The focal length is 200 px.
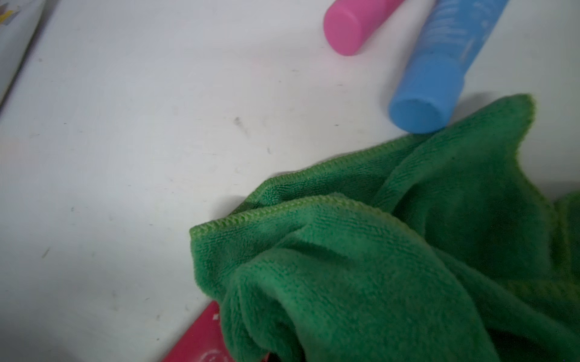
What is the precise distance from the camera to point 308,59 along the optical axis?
140 millimetres

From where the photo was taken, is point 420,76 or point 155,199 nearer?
point 420,76

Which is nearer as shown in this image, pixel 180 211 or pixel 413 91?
pixel 413 91

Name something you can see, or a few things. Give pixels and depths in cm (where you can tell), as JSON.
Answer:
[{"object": "cloth", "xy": [376, 266]}, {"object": "red tube", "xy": [200, 341], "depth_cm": 10.2}]

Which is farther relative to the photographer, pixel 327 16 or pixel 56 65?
pixel 56 65

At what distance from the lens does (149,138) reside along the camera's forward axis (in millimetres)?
151

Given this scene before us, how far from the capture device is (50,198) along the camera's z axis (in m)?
0.156

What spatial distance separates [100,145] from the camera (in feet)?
0.523

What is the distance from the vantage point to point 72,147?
16.5cm

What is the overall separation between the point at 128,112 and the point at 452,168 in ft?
0.719

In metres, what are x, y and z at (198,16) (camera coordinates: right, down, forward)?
(-0.080, -0.131, 0.175)

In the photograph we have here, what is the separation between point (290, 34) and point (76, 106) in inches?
7.64

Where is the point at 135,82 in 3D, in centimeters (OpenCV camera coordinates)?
(-13.0, -7.6, 16.9)

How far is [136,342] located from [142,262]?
4.0cm

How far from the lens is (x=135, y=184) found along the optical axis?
0.143 meters

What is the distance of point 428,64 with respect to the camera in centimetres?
9.7

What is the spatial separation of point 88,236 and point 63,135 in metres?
0.094

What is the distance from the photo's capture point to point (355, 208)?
0.080m
